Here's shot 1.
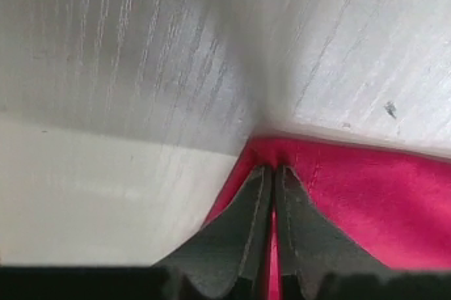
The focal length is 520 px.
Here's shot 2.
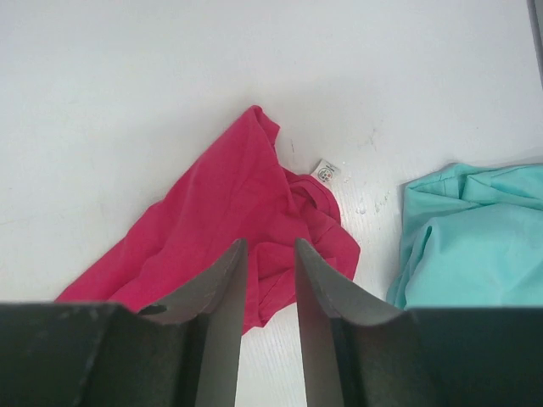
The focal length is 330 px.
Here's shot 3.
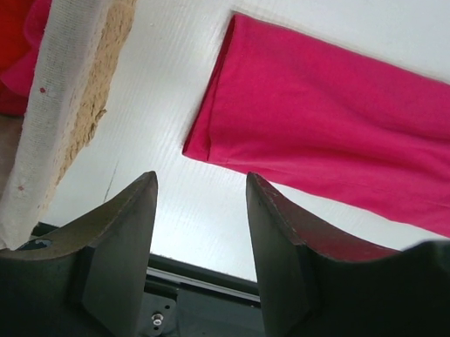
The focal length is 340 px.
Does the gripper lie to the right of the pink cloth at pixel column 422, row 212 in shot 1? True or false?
False

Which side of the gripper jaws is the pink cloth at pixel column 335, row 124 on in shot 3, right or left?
Right

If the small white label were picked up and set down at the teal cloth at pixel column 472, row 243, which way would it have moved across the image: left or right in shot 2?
Right

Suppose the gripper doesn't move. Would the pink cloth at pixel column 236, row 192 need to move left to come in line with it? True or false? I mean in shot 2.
False

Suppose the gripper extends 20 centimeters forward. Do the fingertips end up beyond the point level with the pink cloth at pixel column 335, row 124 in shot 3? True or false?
True

